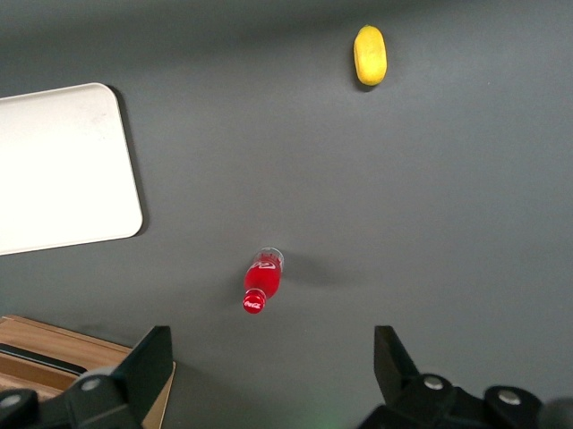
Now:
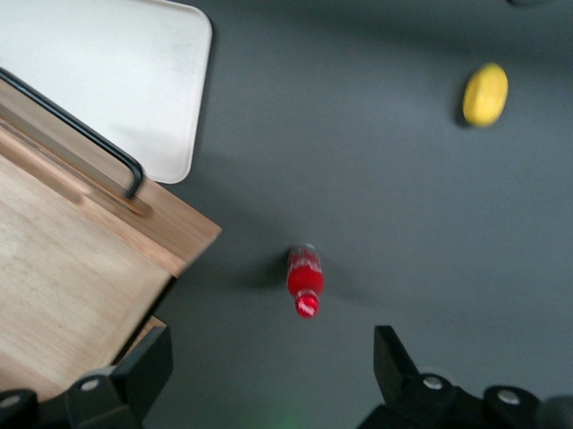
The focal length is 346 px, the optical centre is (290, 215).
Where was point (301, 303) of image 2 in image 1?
[247, 302]
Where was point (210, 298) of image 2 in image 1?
[203, 324]
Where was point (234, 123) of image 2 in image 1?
[164, 165]
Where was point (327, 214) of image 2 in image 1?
[275, 214]
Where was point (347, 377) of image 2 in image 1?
[356, 358]
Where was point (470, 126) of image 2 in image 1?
[370, 87]
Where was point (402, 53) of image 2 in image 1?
[283, 48]
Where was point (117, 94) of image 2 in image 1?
[63, 177]
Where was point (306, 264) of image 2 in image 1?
[256, 265]
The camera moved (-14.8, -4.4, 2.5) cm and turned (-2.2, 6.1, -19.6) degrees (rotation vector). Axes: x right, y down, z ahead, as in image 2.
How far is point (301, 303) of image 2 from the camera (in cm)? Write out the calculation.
In image 1: (247, 302)
Lens distortion: small
Without the rotation = (247, 302) rotated by (2.2, -6.1, 19.6) degrees = (185, 264)
Shift in x = 185 - 301 = -116 px
Pixels from centre = 185 - 290 = -105 px
Depth = (focal length × move right - pixels from centre × move ahead) / shift = (346 × (-14.8) - (-105) × 2.5) / (-116) = (-5120.8 - (-262.5)) / (-116) = -4858.3 / (-116) = 41.9 cm
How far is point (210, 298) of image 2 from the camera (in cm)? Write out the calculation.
In image 1: (203, 324)
Lens distortion: small
Without the rotation = (203, 324) rotated by (2.2, -6.1, 19.6) degrees = (134, 271)
Shift in x = 134 - 210 = -76 px
Pixels from centre = 134 - 290 = -156 px
Depth = (focal length × move right - pixels from centre × move ahead) / shift = (346 × (-14.8) - (-156) × 2.5) / (-76) = (-5120.8 - (-390)) / (-76) = -4730.8 / (-76) = 62.2 cm
